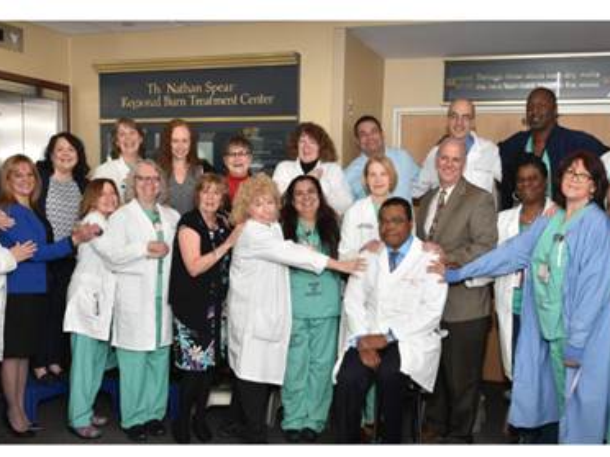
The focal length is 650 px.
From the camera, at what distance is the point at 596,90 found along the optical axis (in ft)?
18.3

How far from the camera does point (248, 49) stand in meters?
5.09

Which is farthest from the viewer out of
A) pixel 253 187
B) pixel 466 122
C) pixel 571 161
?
pixel 466 122

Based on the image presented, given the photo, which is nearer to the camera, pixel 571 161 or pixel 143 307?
pixel 571 161

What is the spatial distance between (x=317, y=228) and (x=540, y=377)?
53.2 inches

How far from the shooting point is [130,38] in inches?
214

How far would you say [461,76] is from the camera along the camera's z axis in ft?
19.5

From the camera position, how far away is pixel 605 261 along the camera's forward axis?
108 inches

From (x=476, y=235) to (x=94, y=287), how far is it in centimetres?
206

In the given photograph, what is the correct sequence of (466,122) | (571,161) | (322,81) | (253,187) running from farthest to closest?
(322,81)
(466,122)
(253,187)
(571,161)

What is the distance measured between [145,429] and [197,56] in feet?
9.72

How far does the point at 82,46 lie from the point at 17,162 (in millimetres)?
2296

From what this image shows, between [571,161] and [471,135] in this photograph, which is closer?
[571,161]

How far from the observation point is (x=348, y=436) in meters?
3.21

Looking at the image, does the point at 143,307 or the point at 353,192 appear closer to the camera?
the point at 143,307

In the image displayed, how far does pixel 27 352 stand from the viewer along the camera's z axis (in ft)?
11.6

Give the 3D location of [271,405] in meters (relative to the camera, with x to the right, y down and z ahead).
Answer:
(-0.20, 1.05, 3.86)

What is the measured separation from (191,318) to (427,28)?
286cm

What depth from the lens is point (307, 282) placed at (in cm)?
346

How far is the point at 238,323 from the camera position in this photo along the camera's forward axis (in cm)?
337

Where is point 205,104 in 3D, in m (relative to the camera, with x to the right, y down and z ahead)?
(-0.81, -1.01, 5.31)

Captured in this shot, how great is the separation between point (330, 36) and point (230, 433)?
291 centimetres

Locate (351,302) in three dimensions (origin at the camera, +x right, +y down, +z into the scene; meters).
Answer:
(0.24, 0.38, 3.30)
